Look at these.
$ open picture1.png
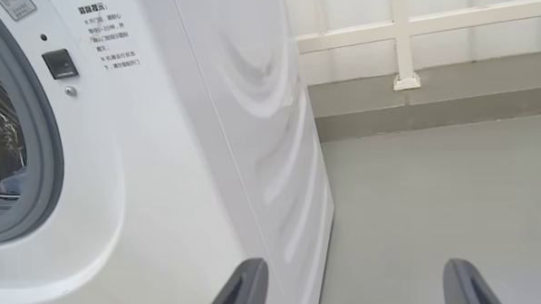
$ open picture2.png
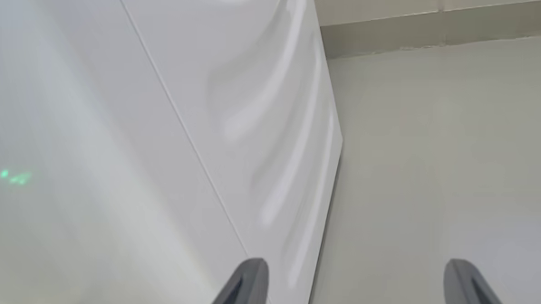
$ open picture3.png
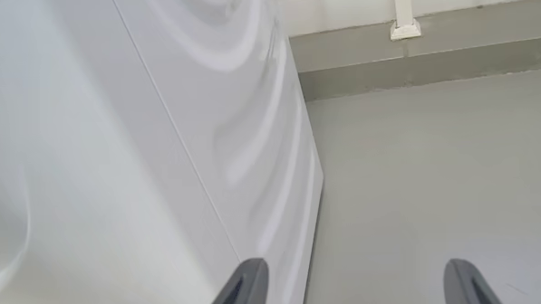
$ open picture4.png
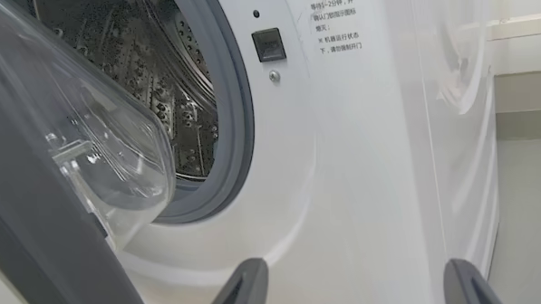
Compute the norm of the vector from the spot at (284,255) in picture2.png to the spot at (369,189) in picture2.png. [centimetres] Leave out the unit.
24.0

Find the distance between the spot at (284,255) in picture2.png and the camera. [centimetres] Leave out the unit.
43.0

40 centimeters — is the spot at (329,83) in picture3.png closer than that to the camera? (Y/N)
N

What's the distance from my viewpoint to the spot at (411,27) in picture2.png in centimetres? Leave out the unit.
91.8

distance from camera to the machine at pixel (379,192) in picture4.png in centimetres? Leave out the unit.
33.2

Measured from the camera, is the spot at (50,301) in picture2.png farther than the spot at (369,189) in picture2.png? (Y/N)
N

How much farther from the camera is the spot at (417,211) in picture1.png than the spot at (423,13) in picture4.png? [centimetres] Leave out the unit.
49.3

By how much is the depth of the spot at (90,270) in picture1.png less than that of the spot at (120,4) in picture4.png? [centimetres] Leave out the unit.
21.7

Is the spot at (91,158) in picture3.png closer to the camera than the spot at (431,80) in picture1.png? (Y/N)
Y

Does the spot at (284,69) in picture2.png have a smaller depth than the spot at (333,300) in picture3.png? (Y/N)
Y

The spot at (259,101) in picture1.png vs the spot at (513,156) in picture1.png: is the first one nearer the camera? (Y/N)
Y

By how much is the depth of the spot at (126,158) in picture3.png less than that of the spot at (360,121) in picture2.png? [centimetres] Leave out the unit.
49.0

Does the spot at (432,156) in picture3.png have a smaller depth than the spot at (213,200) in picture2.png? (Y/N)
N

